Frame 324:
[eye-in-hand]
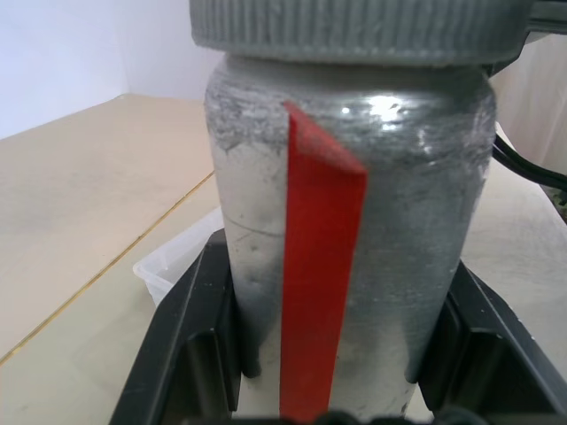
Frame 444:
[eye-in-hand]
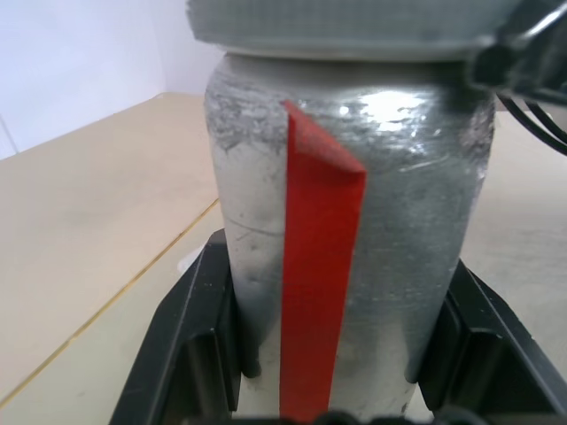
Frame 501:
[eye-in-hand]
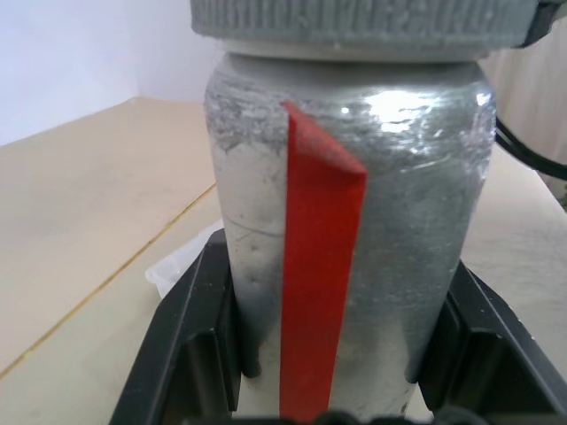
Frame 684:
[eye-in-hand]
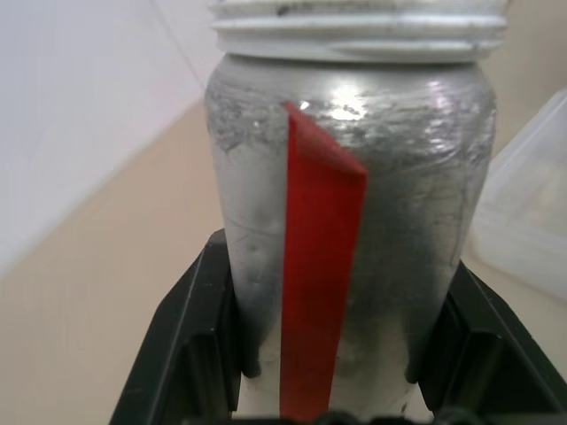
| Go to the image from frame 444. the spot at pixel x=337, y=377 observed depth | 0.06 m. |
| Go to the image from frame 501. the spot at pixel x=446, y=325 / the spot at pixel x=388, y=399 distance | 0.02 m. |
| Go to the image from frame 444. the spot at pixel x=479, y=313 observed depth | 0.06 m. |
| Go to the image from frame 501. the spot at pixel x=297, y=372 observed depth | 0.06 m. |
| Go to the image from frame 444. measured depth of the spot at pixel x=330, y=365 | 0.06 m. |
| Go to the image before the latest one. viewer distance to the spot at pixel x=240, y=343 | 0.07 m. |
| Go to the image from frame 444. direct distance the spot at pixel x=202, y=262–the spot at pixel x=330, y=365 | 0.03 m. |
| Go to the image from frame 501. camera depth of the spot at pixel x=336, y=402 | 0.07 m. |
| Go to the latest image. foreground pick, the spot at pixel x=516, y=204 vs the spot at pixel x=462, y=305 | The spot at pixel x=462, y=305. |
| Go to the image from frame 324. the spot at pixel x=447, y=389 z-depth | 0.07 m. |
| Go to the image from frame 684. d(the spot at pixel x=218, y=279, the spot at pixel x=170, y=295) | 0.01 m. |
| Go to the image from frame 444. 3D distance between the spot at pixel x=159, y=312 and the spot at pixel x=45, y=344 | 0.24 m. |
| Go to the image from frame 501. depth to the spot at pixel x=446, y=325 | 0.06 m. |
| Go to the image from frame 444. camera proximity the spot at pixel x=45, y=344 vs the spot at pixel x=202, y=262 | The spot at pixel x=202, y=262. |
